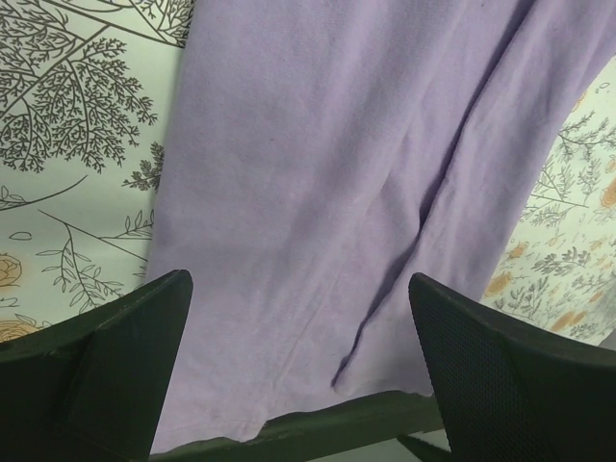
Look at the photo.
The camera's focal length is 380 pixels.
Right or left: which way to slide the gripper toward the purple cloth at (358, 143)?
A) left
B) right
B
How far must the end effector move forward until its tips are level with the purple cloth?
A) 5.0 centimeters
B) 7.3 centimeters
B
